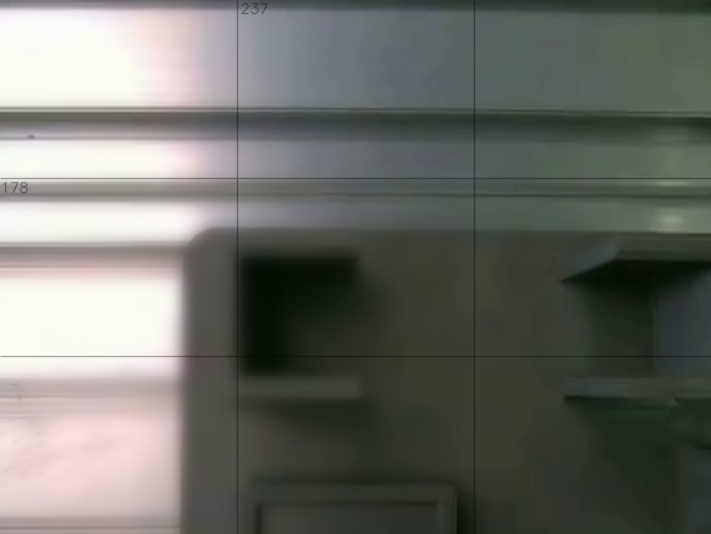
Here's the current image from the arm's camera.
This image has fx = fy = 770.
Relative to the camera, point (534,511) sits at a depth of 21.4 centimetres.
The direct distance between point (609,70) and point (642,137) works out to 2.3 centimetres.
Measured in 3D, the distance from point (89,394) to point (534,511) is 13.2 centimetres.
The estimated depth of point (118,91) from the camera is 22.9 centimetres.
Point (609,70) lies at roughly 24.2 centimetres from the camera.
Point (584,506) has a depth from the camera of 21.5 centimetres.
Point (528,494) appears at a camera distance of 21.4 centimetres.
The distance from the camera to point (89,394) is 21.6 centimetres.
